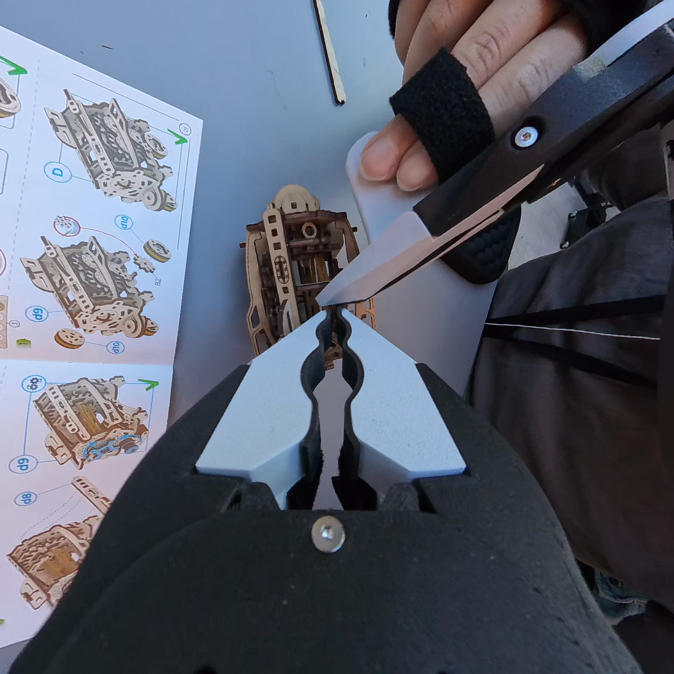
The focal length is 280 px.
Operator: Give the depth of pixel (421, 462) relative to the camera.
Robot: Estimated at 6.6 cm.
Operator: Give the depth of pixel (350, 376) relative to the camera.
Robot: Estimated at 10.8 cm.
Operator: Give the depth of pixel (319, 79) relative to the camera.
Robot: Estimated at 20.9 cm.
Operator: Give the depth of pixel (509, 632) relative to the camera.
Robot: Estimated at 4.0 cm.
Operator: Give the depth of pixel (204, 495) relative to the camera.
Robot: Estimated at 6.0 cm.
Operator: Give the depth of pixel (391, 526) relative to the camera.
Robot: Estimated at 5.1 cm.
